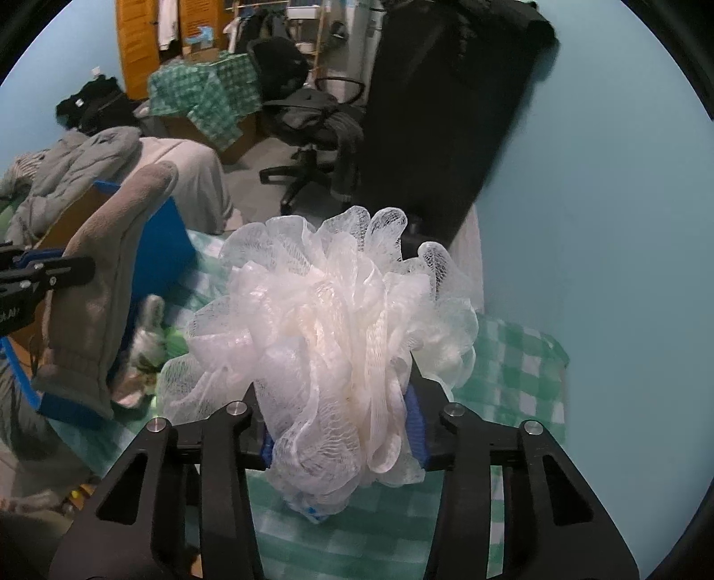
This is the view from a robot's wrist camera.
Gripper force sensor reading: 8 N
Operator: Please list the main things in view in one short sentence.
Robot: The view includes a white mesh bath pouf, black gripper jaws, a blue box, a checked cloth, an office chair, and some clothing.
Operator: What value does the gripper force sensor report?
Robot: The gripper force sensor reports 8 N.
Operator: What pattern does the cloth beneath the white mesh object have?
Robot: The cloth has a green and white checked pattern.
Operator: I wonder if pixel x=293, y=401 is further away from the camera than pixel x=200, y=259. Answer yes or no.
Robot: No.
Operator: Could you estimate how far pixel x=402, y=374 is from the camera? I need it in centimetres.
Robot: 9.2
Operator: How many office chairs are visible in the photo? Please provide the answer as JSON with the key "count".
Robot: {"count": 1}
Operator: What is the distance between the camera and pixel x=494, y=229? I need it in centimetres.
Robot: 74.3
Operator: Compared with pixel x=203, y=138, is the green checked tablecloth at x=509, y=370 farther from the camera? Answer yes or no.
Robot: No.
